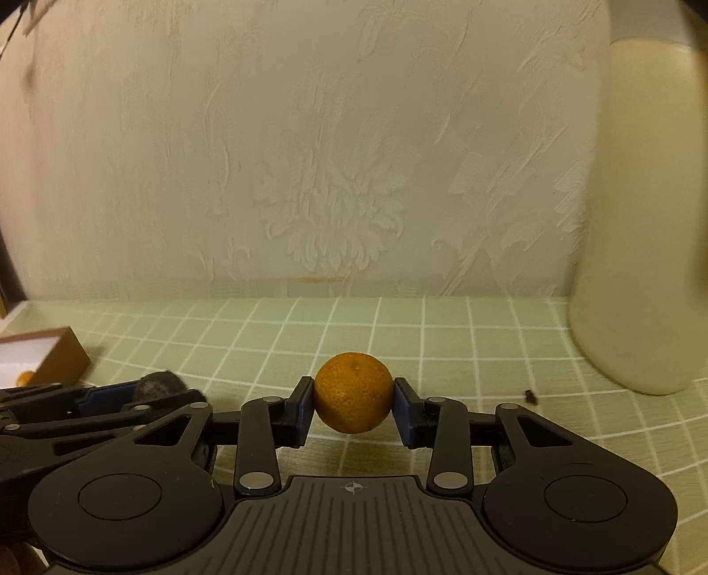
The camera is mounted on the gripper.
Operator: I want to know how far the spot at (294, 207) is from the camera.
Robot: Maybe 29.3 centimeters.
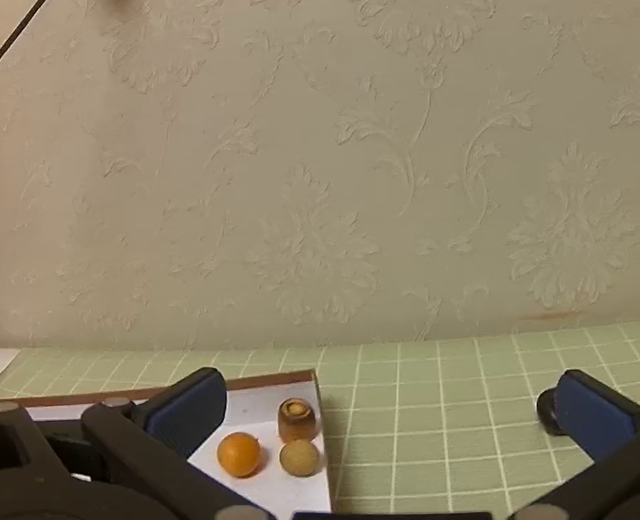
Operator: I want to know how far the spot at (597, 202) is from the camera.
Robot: Maybe 45.8 centimeters.
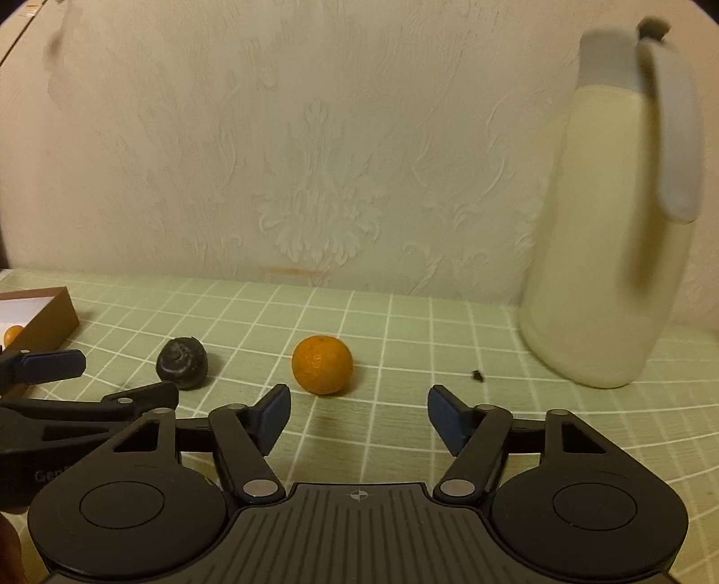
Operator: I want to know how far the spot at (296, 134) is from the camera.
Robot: Maybe 29.4 centimeters.
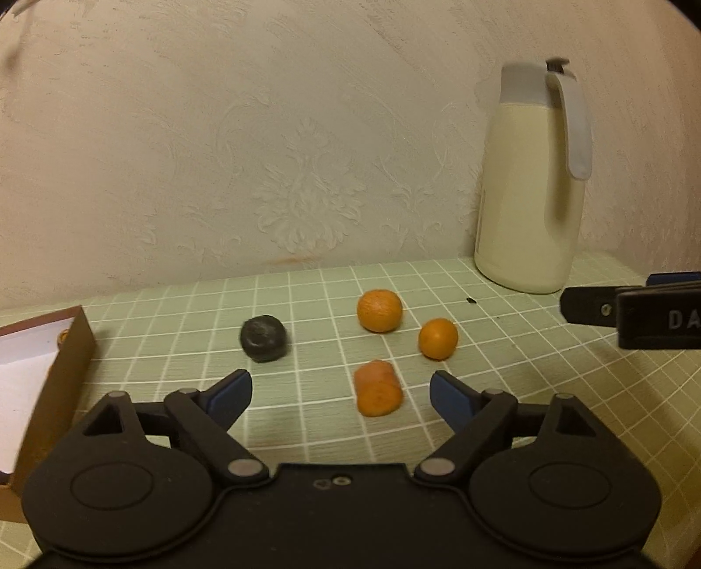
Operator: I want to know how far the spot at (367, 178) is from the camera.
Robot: Maybe 39.1 centimeters.
